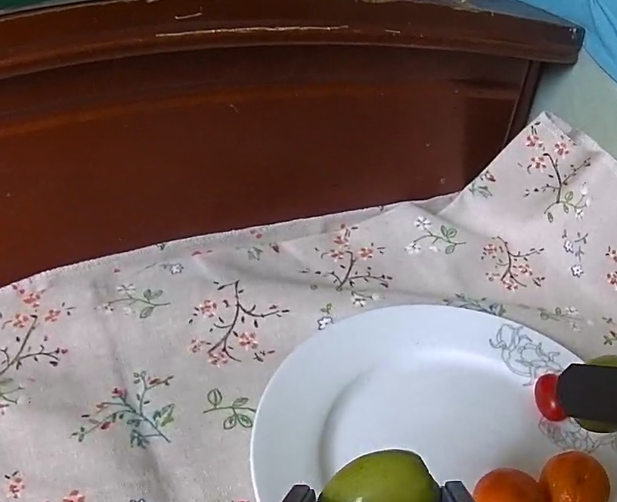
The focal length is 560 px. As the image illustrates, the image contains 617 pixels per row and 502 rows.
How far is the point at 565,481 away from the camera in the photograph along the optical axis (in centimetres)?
20.9

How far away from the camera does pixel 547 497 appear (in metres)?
0.212

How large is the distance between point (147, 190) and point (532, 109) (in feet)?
0.961

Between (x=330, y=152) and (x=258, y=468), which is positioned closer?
(x=258, y=468)

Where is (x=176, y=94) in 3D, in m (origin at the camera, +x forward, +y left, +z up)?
(0.294, 0.072, 0.086)

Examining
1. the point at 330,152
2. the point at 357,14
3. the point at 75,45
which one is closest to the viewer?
the point at 75,45

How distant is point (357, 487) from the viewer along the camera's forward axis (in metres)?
0.135

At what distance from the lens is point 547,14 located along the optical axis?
371 millimetres

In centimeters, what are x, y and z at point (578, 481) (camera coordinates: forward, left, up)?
(20.7, -11.5, -9.6)

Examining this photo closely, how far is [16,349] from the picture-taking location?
280 mm

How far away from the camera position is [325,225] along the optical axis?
38.6 cm

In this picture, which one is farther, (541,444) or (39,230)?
(39,230)

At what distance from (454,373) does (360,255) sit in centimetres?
11.4

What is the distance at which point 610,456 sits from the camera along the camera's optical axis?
245mm

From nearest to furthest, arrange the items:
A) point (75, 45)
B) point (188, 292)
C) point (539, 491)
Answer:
point (539, 491)
point (75, 45)
point (188, 292)

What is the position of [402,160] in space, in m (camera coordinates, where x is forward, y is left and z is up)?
(0.385, -0.063, 0.064)

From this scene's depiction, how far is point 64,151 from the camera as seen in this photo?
28.5 cm

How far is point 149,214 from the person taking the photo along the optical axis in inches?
13.07

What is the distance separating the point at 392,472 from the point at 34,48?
0.779ft

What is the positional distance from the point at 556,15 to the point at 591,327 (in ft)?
0.781

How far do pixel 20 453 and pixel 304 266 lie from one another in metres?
0.205

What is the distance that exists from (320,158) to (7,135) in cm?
19.0
